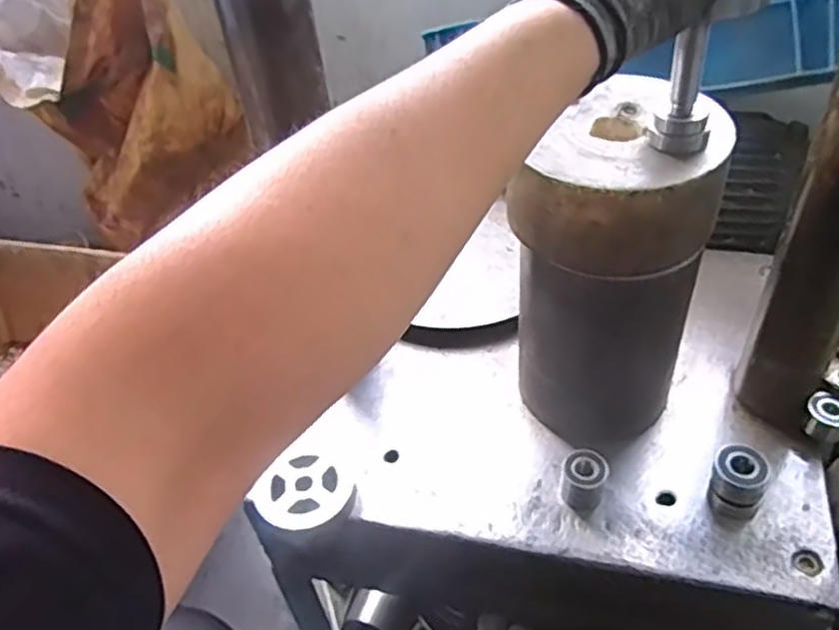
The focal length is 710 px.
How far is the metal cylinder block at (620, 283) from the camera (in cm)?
54.1
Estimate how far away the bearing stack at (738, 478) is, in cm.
54.8
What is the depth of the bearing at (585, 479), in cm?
55.7
